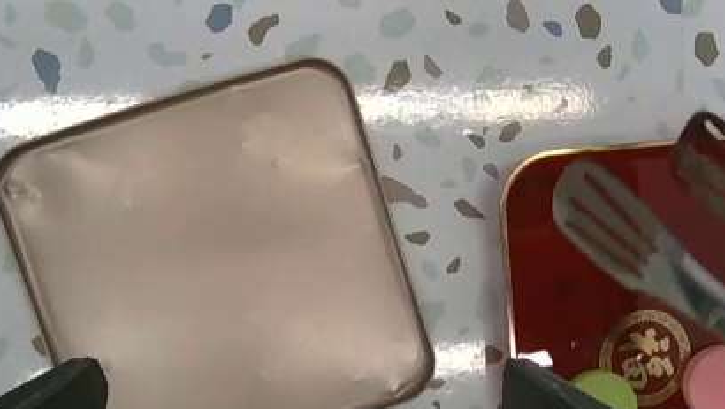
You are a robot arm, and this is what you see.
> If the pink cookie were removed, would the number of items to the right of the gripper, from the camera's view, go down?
yes
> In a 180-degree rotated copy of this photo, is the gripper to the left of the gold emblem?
no
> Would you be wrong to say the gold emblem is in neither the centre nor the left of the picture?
no
